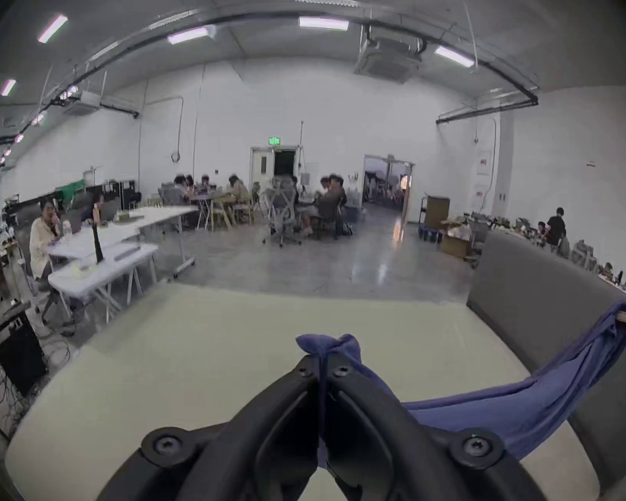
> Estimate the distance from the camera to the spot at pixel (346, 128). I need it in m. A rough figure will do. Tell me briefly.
Roughly 5.9 meters.
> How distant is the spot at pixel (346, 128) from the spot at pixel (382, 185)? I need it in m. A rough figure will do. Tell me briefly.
Roughly 2.1 meters.
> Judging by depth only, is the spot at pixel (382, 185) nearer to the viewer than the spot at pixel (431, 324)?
No
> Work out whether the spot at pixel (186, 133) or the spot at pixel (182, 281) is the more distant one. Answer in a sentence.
That would be the spot at pixel (186, 133).
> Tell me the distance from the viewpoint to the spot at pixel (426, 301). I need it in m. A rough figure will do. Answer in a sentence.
I'd say 2.3 meters.
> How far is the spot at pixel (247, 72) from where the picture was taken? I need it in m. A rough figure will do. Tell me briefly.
Maybe 5.2 meters.
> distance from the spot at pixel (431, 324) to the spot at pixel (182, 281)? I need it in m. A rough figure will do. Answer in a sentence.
I get 2.4 meters.
